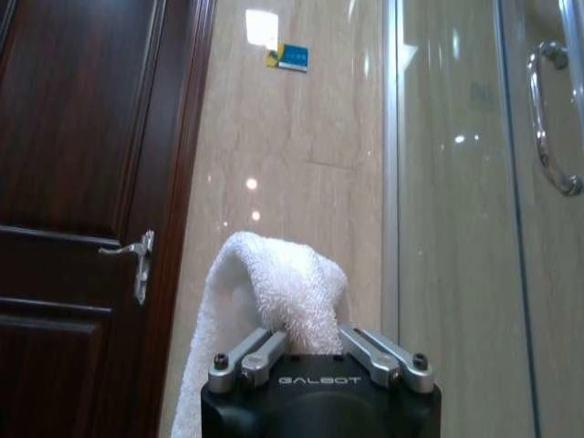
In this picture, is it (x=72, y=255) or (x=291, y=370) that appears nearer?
(x=291, y=370)

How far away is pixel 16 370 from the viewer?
72.5 centimetres

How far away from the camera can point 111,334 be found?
2.496ft

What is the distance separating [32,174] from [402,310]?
102.3cm

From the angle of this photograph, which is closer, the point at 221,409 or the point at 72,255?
the point at 221,409

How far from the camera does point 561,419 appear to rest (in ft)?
1.068

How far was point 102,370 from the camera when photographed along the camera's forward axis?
29.27 inches

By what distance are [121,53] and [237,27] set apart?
1.228 feet

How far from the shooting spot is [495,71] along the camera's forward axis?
1.528ft

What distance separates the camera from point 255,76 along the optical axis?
2.761 feet

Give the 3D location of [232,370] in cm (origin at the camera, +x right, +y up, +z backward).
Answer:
(-2.8, -4.8, -13.1)

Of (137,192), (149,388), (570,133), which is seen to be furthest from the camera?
(137,192)

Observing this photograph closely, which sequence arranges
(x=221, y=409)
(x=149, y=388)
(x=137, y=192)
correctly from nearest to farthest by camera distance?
1. (x=221, y=409)
2. (x=149, y=388)
3. (x=137, y=192)

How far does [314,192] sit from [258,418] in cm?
69.2

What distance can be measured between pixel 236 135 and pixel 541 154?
2.107 feet

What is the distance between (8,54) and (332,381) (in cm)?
121.2

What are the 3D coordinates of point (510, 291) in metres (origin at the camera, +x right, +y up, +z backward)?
(0.288, -0.068, -0.400)

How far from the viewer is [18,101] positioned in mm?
846

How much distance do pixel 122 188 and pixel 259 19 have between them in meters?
0.540

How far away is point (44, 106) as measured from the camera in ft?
2.803

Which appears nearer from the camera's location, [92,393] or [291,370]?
[291,370]

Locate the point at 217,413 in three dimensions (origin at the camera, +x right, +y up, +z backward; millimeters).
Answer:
(-31, -57, -118)

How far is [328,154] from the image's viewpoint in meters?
0.819
